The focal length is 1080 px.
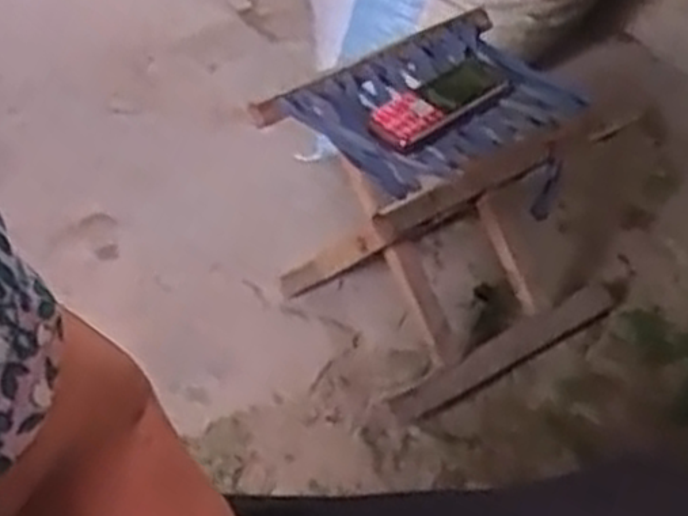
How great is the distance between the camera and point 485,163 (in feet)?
2.899

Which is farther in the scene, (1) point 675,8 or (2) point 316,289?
(1) point 675,8

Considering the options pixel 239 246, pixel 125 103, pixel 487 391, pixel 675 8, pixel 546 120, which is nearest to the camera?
pixel 546 120

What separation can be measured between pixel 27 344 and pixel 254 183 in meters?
1.002

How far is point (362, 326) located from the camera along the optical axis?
108.0 cm

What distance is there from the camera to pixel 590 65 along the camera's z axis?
142.9 centimetres

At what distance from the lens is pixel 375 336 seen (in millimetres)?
1072

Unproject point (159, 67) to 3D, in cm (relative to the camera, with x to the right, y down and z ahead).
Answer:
(-26.3, -27.2, 152.8)

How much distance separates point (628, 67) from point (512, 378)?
548 millimetres

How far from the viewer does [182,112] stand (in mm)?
1432

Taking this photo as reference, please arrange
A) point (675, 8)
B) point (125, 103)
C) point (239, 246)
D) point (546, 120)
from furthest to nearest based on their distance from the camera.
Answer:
point (125, 103) → point (675, 8) → point (239, 246) → point (546, 120)

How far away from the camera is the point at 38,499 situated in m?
0.320

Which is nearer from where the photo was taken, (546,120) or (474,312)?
(546,120)

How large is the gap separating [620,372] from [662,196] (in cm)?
25.4

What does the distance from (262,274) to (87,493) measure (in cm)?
82.5

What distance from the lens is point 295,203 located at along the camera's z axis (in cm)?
124.9

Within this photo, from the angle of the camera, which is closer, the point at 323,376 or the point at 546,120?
the point at 546,120

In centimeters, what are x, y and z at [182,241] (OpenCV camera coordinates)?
(-18.5, -1.9, 123.4)

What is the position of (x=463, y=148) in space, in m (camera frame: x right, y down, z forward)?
(0.100, -0.092, 0.910)

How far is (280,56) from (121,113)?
22.8 centimetres

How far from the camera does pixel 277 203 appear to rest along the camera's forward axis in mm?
1258

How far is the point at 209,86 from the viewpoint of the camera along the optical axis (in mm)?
1458

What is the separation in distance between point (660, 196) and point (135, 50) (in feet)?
2.644
